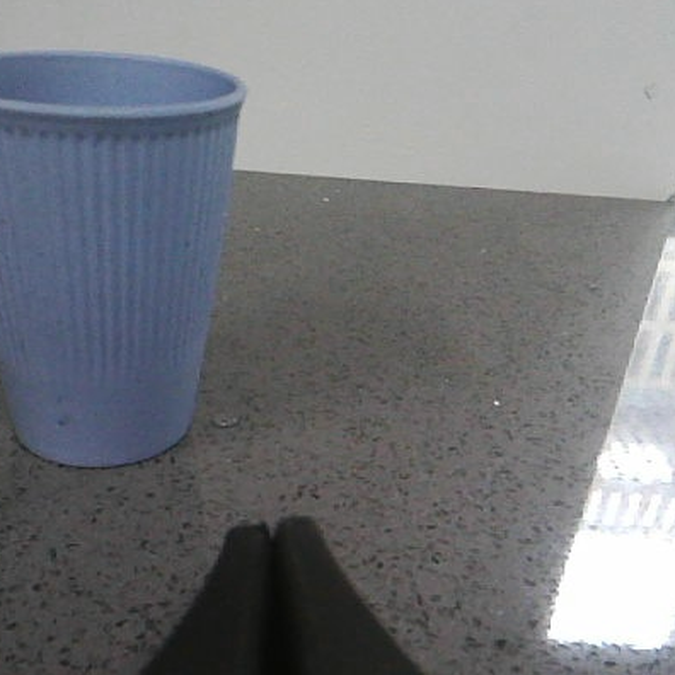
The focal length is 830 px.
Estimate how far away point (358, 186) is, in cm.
52.7
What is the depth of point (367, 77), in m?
0.519
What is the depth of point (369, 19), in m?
0.503
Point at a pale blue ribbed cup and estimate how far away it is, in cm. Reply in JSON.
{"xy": [91, 161], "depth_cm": 19.5}
